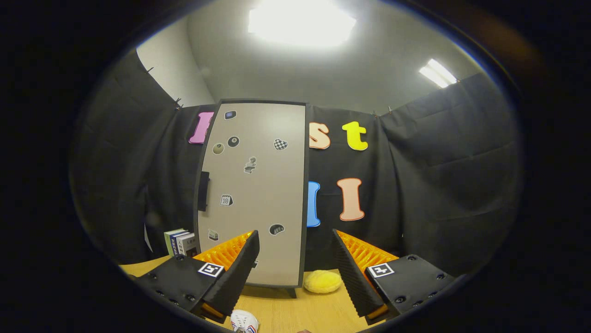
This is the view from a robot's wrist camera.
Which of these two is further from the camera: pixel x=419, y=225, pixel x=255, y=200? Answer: pixel x=419, y=225
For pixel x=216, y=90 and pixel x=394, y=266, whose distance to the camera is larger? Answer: pixel x=216, y=90
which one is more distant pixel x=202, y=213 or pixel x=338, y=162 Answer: pixel x=338, y=162
